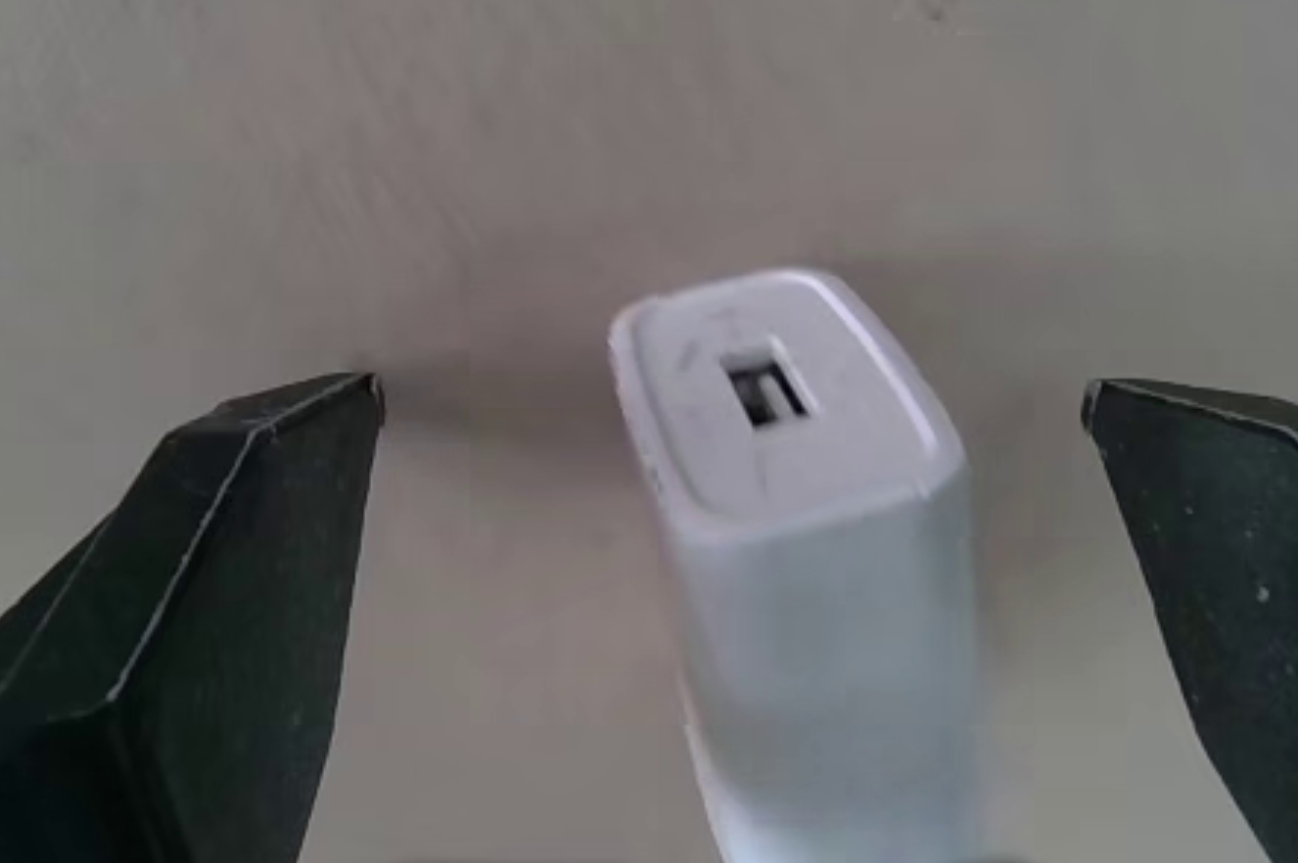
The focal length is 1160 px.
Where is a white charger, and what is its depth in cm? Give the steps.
Pixel: (794, 497)
Edges: (676, 630), (973, 569)
Apparent span = sqrt((973 - 676)^2 + (630 - 569)^2) = 303 px
Actual span ≈ 2.3 cm
Depth = focal length * actual span / apparent span = 1160 * 2.3 / 303 = 8.8 cm
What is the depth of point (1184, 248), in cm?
11.7
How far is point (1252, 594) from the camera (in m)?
0.080
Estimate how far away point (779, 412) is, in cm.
9.0
